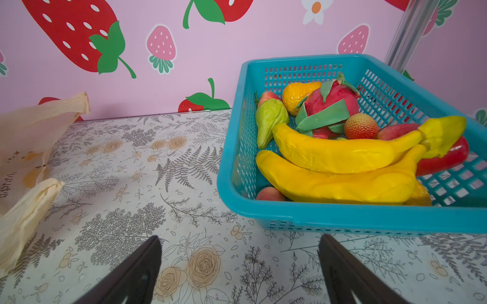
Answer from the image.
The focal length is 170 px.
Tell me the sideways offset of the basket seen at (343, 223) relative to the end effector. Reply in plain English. The left/right gap between the gripper fingers and the basket seen at (343, 223) measures 7.3 cm right.
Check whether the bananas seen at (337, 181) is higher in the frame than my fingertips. Yes.
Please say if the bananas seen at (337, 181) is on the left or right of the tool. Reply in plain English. Aligning the TCP with the bananas seen at (337, 181) requires a shift to the right.
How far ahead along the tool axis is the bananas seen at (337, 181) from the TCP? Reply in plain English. Ignoring sideways offset, the bananas seen at (337, 181) is ahead of the fingertips along the gripper's pointing direction by 6.9 cm.
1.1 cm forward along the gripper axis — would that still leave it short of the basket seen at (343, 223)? yes
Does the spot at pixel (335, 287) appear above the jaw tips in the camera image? No.
